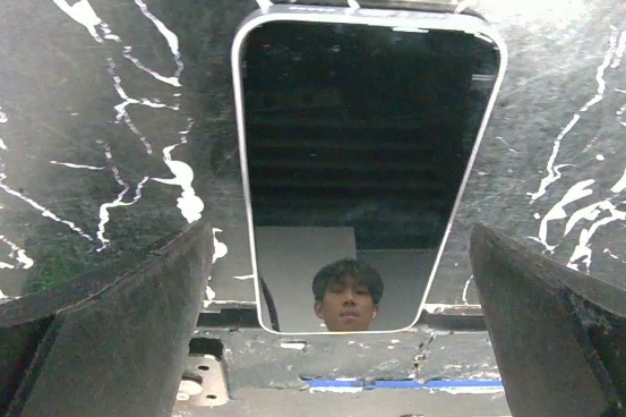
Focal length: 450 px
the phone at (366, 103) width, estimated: 2.8 inches
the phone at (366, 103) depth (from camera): 4.9 inches
